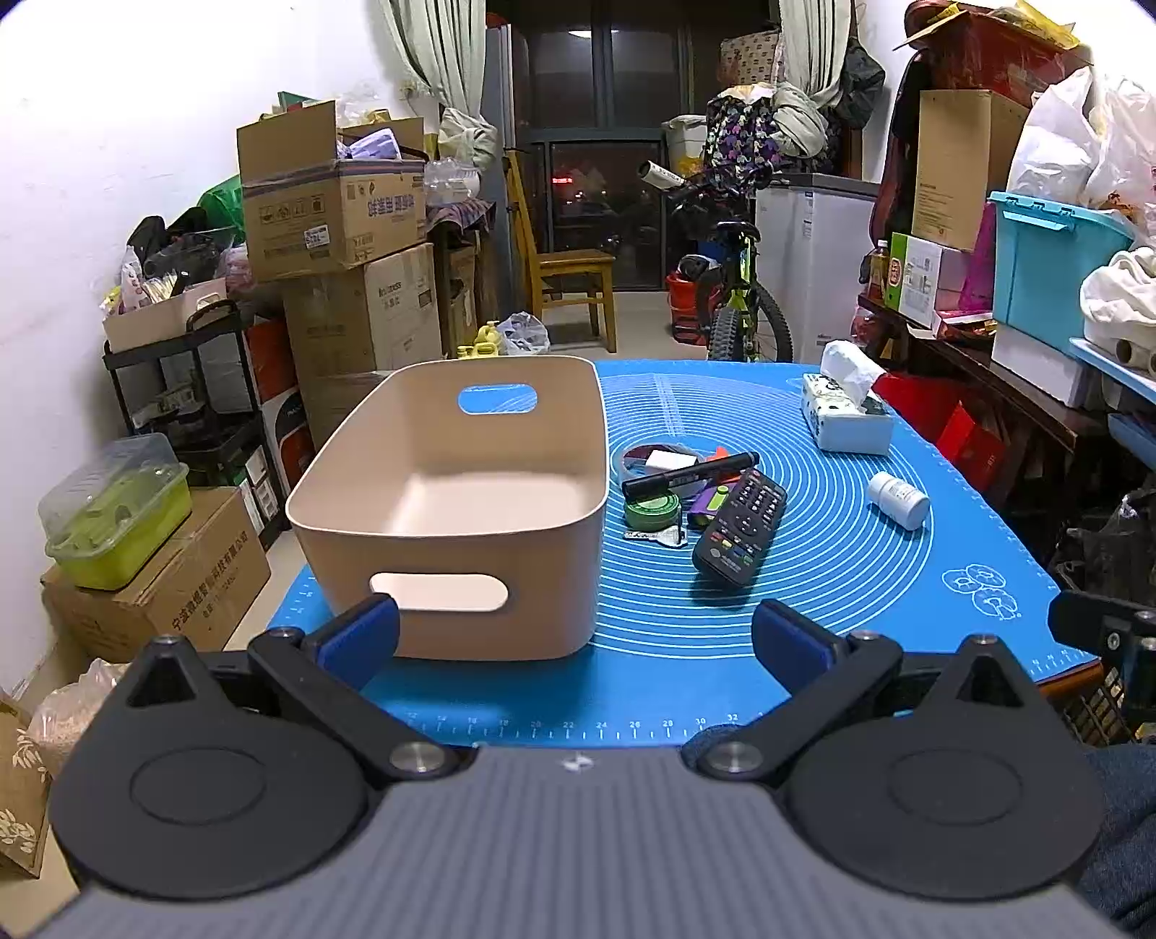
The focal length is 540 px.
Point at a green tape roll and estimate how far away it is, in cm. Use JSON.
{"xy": [652, 511], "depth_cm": 46.8}
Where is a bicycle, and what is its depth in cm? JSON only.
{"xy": [730, 290], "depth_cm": 129.7}
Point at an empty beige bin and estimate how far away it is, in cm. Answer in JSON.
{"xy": [463, 506], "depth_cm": 50.9}
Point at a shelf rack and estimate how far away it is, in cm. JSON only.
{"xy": [181, 376], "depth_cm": 108.2}
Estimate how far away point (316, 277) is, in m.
1.066
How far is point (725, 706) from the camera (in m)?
0.306
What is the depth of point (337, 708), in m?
0.066
